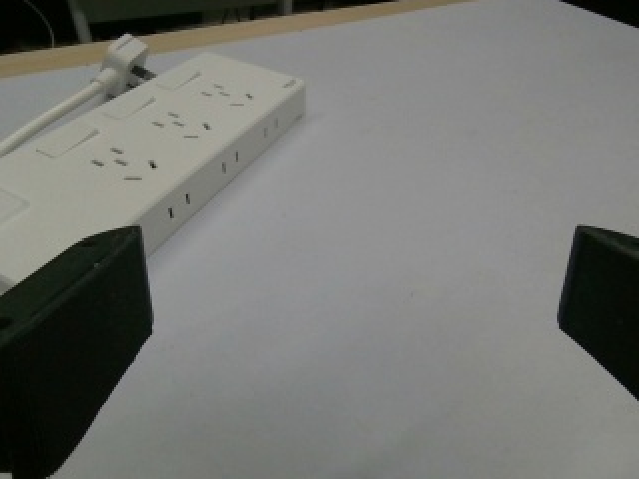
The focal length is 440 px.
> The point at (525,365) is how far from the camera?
About 178 mm from the camera.
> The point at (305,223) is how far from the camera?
About 229 mm from the camera.
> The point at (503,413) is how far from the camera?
About 163 mm from the camera.
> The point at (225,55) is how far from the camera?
About 375 mm from the camera.
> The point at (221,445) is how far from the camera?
About 148 mm from the camera.
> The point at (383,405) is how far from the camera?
About 162 mm from the camera.
